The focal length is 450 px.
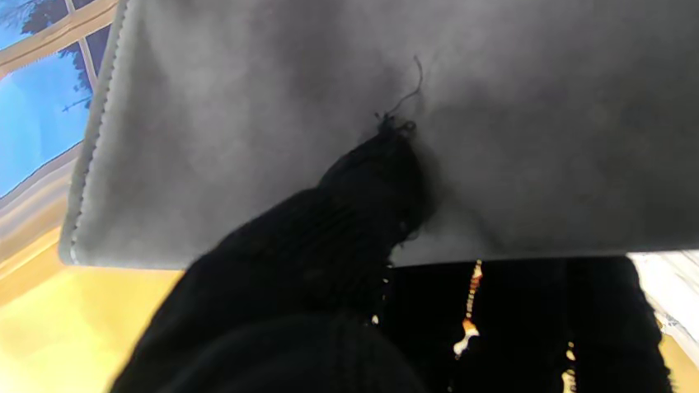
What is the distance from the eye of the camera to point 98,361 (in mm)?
543

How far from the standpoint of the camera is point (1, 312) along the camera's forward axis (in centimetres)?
60.0

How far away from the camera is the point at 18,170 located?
685 mm

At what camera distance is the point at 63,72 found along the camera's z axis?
0.737m

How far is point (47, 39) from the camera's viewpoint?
0.771 m

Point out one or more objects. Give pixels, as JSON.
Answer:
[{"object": "grey felt pouch", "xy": [471, 56]}]

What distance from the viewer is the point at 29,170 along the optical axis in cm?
68.1

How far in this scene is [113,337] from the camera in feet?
1.807
